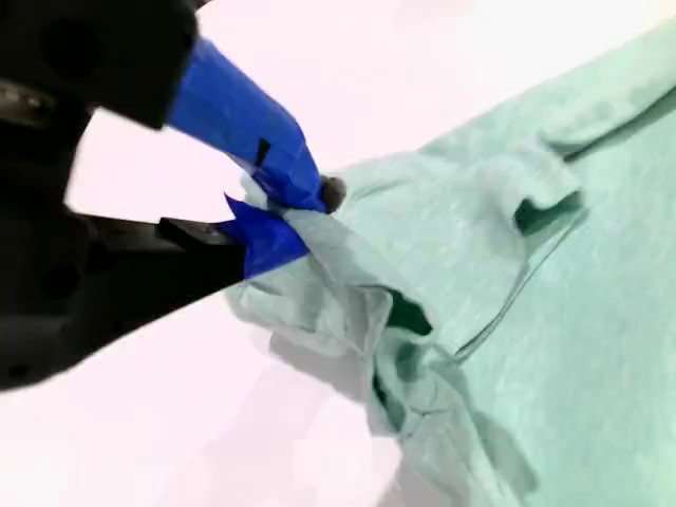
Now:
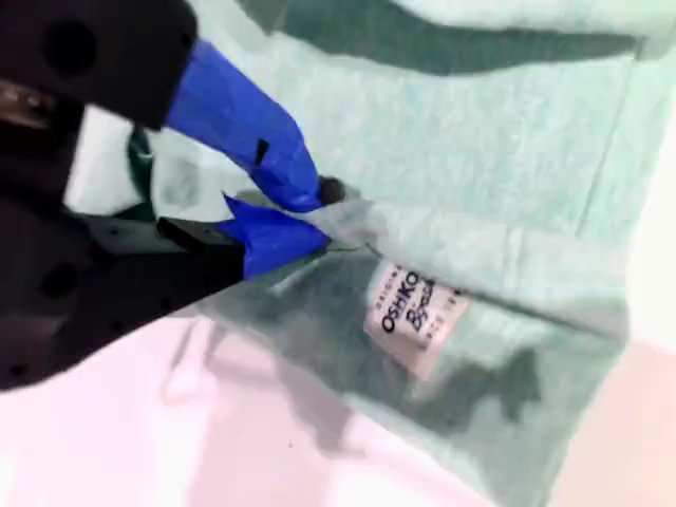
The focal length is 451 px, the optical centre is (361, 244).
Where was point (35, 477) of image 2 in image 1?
out of view
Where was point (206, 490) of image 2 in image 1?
out of view
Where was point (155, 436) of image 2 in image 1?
out of view
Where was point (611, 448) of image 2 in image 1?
out of view
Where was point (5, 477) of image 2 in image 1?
out of view
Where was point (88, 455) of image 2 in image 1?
out of view
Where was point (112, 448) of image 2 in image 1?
out of view
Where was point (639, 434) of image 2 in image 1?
out of view
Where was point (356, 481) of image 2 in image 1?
out of view
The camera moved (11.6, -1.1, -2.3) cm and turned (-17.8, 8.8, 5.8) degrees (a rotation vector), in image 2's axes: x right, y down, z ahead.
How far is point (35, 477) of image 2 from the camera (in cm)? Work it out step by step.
Same point in image 1: out of view, so can't triangulate
Depth by eye ≈ 20.2 cm
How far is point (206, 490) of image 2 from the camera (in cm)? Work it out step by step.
Same point in image 1: out of view, so can't triangulate
Depth by eye ≈ 15.1 cm
